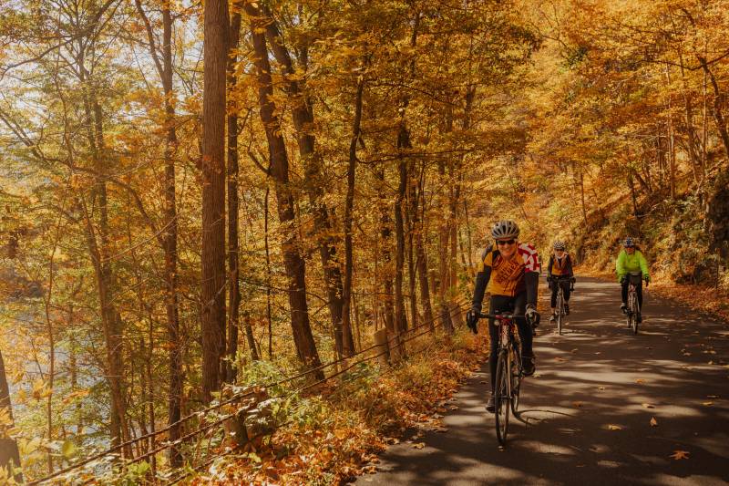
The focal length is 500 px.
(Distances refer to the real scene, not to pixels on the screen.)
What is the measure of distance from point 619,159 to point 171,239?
24268mm

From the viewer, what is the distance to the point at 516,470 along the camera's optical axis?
5152mm

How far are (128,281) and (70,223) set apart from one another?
104 inches

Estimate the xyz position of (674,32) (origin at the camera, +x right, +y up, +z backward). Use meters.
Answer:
(8.90, 6.04, -14.37)

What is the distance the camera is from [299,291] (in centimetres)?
1251

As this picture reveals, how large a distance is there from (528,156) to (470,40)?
3030cm

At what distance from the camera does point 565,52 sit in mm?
19719

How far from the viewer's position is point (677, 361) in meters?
9.22

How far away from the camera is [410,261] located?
1563 cm

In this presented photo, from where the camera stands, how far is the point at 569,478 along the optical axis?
488 cm

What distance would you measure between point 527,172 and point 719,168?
15324 millimetres

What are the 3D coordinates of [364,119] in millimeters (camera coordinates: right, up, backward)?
(-11, 3016, -12281)

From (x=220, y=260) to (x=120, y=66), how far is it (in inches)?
446

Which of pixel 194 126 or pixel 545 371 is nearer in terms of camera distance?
pixel 545 371

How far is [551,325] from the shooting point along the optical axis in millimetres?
14953

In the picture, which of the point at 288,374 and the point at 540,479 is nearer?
the point at 540,479

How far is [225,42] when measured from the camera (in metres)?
7.75

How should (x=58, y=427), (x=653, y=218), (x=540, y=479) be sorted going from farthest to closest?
(x=653, y=218)
(x=58, y=427)
(x=540, y=479)

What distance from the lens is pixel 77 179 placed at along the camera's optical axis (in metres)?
10.5

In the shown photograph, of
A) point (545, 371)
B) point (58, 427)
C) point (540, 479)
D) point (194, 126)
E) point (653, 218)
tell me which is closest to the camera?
point (540, 479)

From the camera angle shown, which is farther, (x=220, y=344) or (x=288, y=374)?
(x=288, y=374)

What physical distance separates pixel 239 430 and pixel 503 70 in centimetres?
1095

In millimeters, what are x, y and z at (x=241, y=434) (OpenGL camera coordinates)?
(-1455, -2271, -5945)
